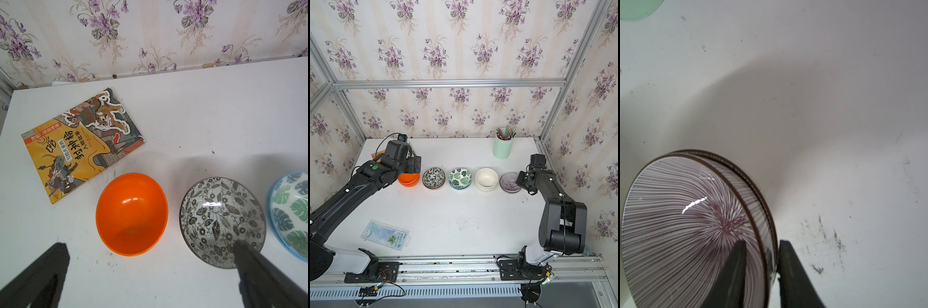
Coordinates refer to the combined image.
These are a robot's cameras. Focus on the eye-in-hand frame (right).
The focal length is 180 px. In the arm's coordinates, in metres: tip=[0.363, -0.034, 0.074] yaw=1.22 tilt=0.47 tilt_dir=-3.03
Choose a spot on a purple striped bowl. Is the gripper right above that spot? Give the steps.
Purple striped bowl: pixel (691, 227)
Where the gripper would land: (776, 204)
Gap right in the image ≈ -0.061 m
Gap up in the image ≈ -0.007 m
Image right, in the arm's axes = (cos(yaw), sin(yaw)) = (cos(1.22), sin(1.22)) = (0.344, 0.939)
Image up, in the arm's axes = (-sin(yaw), cos(yaw)) = (-0.939, 0.344)
Move = gap right × image right + gap up × image up = -0.061 × (0.344, 0.939) + (-0.007) × (-0.939, 0.344) = (-0.014, -0.060) m
Goal = tip + move = (0.363, -0.034) + (-0.014, -0.060) = (0.349, -0.094) m
Distance to move = √((-0.014)² + (-0.060)²) = 0.062 m
Lined up (within 0.02 m)? 0.062 ≥ 0.02, so no
